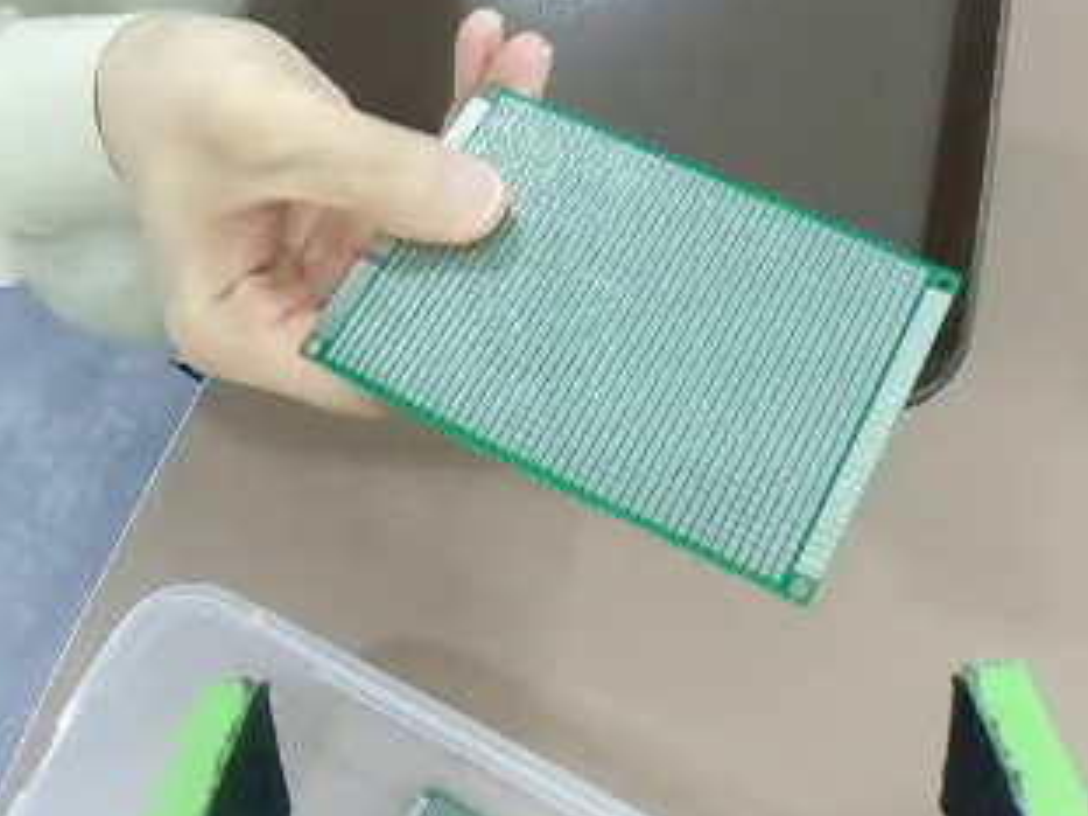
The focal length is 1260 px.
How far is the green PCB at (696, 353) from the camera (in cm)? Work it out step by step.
Real size ≈ 10.7 cm
Edge pixels: (476, 248), (883, 443)
Size in pixels = √((883 - 476)² + (443 - 248)²) = 451 px
Depth = focal length · real size / size in pixels = 1260 · 10.7 / 451 = 29.9 cm
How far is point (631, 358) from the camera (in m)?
0.292
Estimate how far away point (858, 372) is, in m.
0.285
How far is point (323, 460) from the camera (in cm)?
59.9
